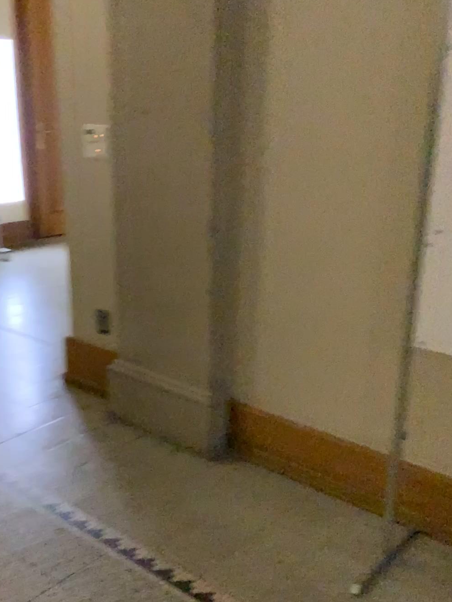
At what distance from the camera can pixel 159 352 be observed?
119 inches

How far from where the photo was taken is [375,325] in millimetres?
2484

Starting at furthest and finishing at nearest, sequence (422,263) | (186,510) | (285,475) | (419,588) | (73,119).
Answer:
(73,119) → (285,475) → (186,510) → (419,588) → (422,263)

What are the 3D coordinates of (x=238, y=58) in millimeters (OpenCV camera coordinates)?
(42, -850, 2568)

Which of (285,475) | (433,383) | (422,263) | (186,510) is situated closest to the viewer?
(422,263)

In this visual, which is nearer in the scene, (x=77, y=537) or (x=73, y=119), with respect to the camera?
(x=77, y=537)

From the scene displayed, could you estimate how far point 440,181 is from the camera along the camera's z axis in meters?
1.93

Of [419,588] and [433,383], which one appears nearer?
[419,588]

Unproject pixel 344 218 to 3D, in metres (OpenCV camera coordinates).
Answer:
(0.40, -0.28, 2.47)

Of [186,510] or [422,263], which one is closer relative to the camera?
[422,263]

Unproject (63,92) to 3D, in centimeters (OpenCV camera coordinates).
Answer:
(-72, -93, 322)

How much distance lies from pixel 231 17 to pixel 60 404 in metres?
1.88

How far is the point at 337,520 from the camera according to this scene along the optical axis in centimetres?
254

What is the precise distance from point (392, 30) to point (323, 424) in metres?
1.36

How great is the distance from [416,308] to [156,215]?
1.20 metres

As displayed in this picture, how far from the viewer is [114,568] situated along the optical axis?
88.2 inches

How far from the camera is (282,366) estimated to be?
9.08 feet

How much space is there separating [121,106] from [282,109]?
2.31 ft

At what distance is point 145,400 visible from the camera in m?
3.09

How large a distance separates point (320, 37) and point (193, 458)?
1644mm

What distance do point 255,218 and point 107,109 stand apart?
2.61ft

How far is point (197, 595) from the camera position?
2.13 meters

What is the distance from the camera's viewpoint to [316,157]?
2490 millimetres
